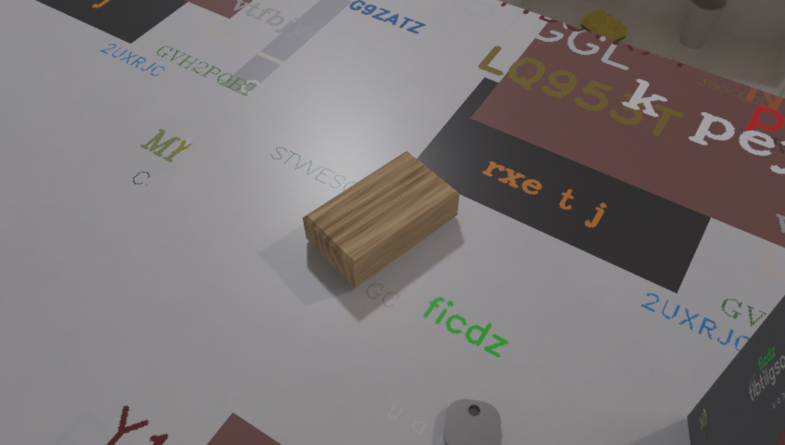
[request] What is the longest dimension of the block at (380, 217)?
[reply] 5.4 centimeters
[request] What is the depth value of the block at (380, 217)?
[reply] 26.3 centimeters
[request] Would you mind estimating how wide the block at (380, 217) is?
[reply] 3.3 centimeters
